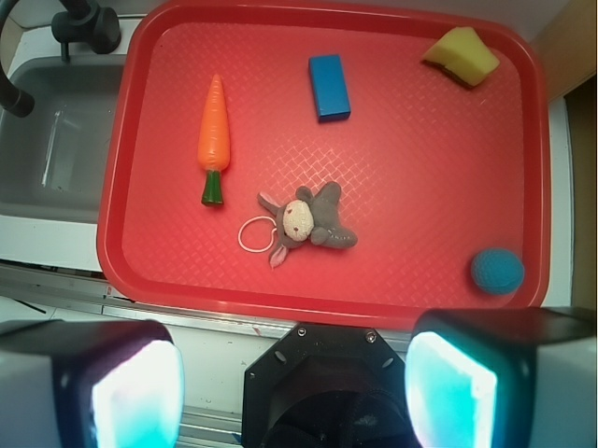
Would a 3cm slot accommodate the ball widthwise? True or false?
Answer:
False.
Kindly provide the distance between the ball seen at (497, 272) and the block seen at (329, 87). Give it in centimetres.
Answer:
Somewhere around 21.7cm.
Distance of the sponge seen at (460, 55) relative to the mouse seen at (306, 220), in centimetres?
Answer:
Estimated: 21.4cm.
